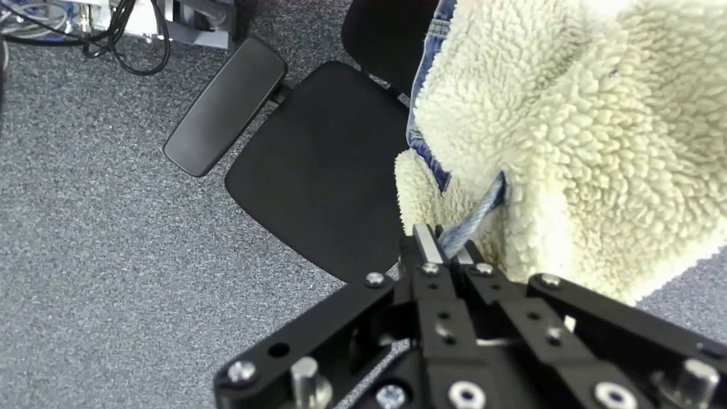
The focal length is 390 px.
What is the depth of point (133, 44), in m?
1.222
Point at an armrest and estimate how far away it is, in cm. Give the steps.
Position in the image: (228, 104)
Edge pixels: (178, 166), (272, 49)
Apparent span = √((272 - 178)² + (166 - 49)²) = 150 px
Real span ≈ 23.7 cm
Depth = focal length × real span / apparent span = 390 × 23.7 / 150 = 61.6 cm
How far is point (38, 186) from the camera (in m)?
1.360
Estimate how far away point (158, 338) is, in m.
1.560
